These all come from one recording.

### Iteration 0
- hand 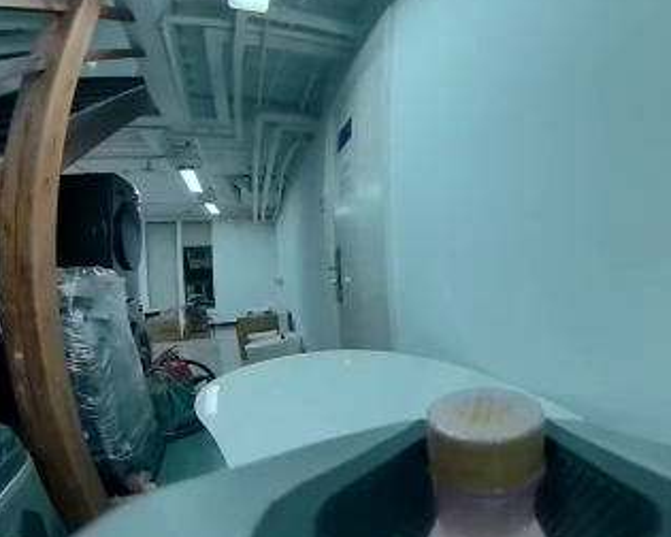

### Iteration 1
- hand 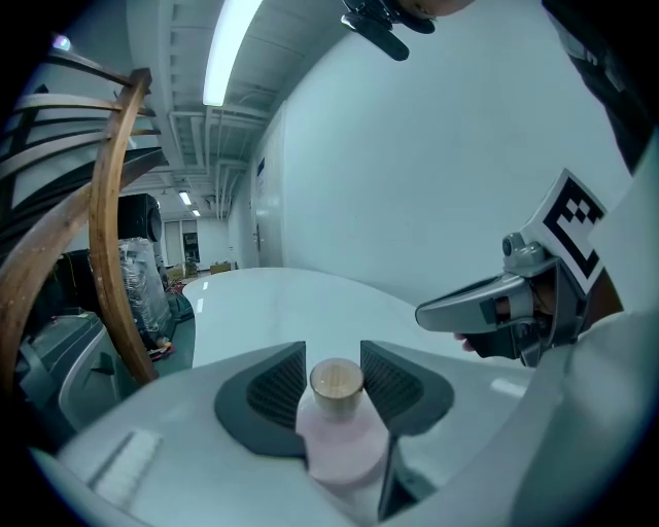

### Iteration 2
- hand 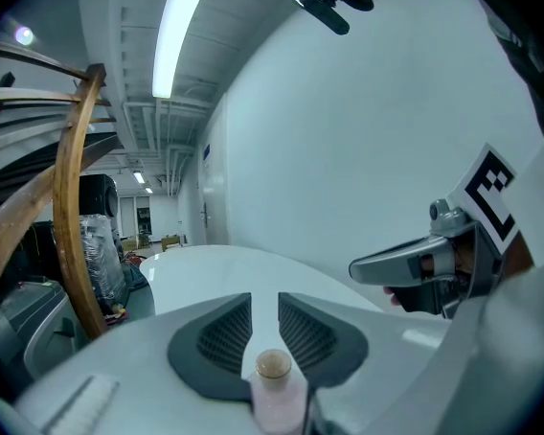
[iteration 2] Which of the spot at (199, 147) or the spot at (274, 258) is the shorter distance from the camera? The spot at (274, 258)
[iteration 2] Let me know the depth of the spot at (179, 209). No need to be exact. ~343 cm
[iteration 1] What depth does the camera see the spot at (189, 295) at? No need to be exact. ~45 cm
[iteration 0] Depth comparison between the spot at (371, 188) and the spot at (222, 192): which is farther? The spot at (222, 192)
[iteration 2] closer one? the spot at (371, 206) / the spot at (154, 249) The spot at (371, 206)
